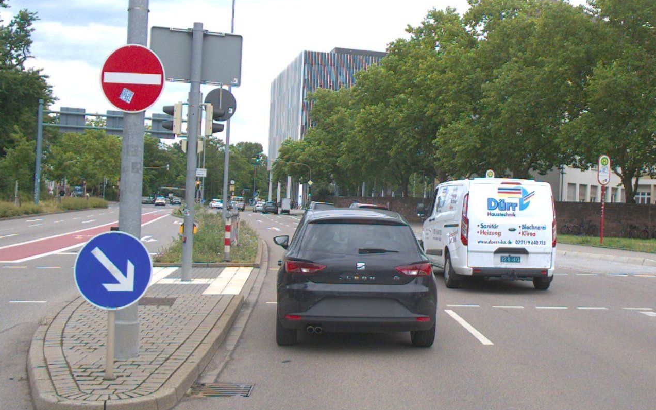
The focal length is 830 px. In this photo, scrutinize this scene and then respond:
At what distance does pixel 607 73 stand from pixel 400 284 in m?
43.2

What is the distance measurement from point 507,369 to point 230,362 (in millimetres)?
2724

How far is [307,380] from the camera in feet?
24.6

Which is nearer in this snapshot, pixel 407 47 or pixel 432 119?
pixel 432 119

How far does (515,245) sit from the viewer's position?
46.7 feet

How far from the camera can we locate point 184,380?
22.8 ft

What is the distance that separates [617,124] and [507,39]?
14237 millimetres

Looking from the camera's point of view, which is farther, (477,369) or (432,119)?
(432,119)

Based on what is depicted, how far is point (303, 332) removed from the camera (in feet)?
26.2

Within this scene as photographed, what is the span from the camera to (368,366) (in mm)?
8152

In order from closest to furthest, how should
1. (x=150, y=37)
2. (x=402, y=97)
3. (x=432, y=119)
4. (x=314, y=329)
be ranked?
(x=314, y=329) < (x=150, y=37) < (x=432, y=119) < (x=402, y=97)

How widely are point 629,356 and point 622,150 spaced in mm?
46171

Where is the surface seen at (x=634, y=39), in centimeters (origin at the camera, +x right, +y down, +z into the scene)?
(1971, -1015, 5226)

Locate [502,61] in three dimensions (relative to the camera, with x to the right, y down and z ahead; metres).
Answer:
(13.40, -10.52, 63.09)

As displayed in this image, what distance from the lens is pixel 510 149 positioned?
215ft

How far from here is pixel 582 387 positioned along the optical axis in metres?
7.21

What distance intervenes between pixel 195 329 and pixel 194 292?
4851 millimetres

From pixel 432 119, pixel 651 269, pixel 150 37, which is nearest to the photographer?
pixel 150 37

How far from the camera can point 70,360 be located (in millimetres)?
7727

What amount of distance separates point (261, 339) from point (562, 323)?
4.28 m

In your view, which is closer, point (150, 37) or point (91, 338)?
point (91, 338)

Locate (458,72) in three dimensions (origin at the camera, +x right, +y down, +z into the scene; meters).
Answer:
(9.68, -9.34, 61.05)

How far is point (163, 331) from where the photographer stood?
9.55 m
